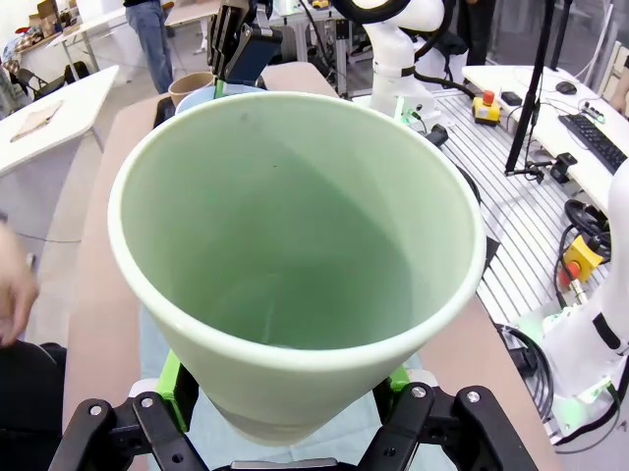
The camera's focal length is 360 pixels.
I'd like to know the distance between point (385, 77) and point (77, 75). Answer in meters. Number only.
3.621
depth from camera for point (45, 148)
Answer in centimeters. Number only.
88.3
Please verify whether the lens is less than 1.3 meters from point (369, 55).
No.
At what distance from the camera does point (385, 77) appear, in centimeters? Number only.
87.1
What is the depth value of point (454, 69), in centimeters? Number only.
211.0
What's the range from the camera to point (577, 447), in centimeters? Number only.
38.7
